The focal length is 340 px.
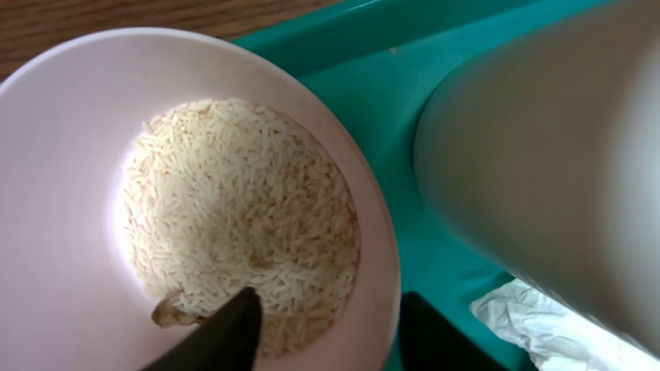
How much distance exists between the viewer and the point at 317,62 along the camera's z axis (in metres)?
0.114

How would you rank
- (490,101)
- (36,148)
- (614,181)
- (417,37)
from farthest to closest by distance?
(417,37)
(36,148)
(490,101)
(614,181)

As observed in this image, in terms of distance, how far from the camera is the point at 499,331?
106mm

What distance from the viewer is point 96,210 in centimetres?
11.5

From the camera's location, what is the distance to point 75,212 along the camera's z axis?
10.9cm

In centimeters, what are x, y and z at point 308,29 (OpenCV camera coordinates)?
(-0.7, -4.8, 10.3)

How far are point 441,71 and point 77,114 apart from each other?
112 mm

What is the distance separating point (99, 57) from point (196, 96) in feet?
0.095

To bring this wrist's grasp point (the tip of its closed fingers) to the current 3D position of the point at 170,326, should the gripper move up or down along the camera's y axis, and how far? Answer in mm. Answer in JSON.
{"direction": "down", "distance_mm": 18}

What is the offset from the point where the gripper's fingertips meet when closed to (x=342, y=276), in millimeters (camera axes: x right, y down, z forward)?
(5, -4, 16)

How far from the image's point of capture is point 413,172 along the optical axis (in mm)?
119

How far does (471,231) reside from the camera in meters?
0.084

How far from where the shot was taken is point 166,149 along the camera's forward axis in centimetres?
11.5

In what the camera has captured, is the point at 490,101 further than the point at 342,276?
No

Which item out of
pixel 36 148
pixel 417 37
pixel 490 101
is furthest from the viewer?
pixel 417 37

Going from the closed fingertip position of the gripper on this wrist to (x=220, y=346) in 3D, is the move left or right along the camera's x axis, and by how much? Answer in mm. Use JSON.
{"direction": "left", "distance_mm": 20}

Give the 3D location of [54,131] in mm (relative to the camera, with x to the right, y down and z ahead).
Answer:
(-76, -15, 91)

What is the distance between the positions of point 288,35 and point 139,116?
5.4 centimetres

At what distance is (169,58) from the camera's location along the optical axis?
0.085 meters

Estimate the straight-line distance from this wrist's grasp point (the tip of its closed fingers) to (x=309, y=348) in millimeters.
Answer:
30

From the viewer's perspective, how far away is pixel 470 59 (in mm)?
106

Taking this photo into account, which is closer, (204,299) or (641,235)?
(641,235)

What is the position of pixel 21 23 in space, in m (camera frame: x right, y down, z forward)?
(-0.123, -0.065, 0.132)

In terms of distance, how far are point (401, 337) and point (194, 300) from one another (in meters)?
0.075

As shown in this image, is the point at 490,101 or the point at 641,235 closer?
the point at 641,235

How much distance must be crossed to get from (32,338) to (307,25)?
12.3 cm
